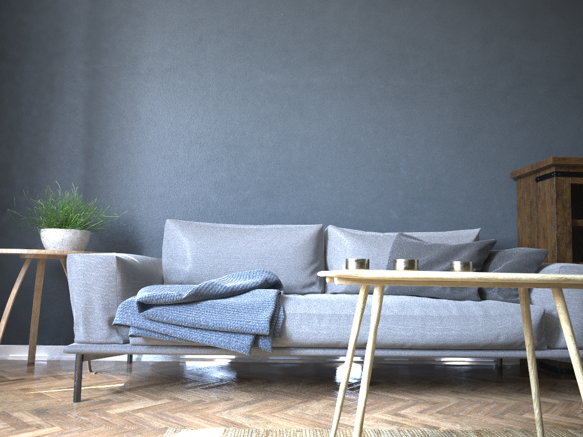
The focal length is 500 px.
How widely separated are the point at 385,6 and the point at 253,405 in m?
2.52

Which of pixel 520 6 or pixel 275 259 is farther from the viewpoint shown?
pixel 520 6

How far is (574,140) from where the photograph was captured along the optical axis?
319 centimetres

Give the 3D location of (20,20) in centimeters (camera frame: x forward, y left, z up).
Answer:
(304, 163, 124)

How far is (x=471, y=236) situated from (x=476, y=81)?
1.07 metres

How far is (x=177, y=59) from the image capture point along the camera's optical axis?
3075 mm

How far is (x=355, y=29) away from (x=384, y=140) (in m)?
0.73

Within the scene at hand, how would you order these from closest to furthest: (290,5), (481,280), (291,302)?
(481,280), (291,302), (290,5)

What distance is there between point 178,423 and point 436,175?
212cm

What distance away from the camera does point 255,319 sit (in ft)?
6.52

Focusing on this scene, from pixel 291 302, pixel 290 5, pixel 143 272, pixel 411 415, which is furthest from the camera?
pixel 290 5

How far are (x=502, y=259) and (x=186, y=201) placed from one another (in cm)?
176

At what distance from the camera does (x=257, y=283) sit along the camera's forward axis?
226cm

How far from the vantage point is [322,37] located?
314 cm

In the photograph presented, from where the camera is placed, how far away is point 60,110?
3.01 meters

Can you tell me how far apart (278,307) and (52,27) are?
228 cm

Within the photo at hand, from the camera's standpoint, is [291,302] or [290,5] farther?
[290,5]

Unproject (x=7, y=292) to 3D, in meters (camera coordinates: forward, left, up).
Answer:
(2.90, 1.63, -0.38)

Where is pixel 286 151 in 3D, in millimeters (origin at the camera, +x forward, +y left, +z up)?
(3070, 29, 459)

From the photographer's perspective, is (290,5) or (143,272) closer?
(143,272)

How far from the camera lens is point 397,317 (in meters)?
2.10

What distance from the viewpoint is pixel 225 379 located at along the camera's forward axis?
246 cm

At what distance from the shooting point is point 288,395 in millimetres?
2174
